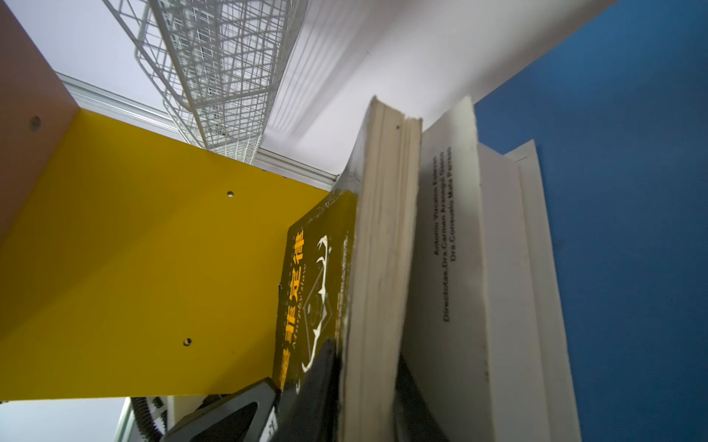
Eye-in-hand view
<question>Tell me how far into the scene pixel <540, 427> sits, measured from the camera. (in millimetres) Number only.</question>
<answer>79</answer>
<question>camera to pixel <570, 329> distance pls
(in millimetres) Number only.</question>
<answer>91</answer>
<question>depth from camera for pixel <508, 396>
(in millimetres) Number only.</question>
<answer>74</answer>
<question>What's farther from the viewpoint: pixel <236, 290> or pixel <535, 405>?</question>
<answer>pixel <236, 290></answer>
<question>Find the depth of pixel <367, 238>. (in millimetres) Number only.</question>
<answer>73</answer>
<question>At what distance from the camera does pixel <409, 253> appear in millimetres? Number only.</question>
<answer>76</answer>
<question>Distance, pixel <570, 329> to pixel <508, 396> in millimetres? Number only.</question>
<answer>38</answer>
